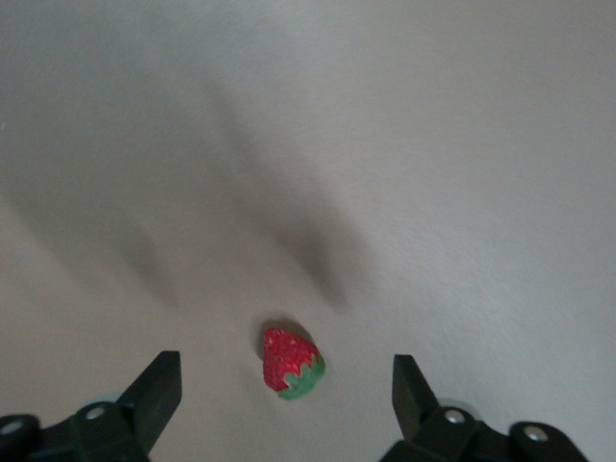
**width of the strawberry located at (291,364) (millimetres)?**
33

**What's the distance to the brown table located at (433,145) from the camera position (millimetres)?**
182

**How far off is the strawberry located at (291,364) from whoever took this picture (millimetres)?**
187

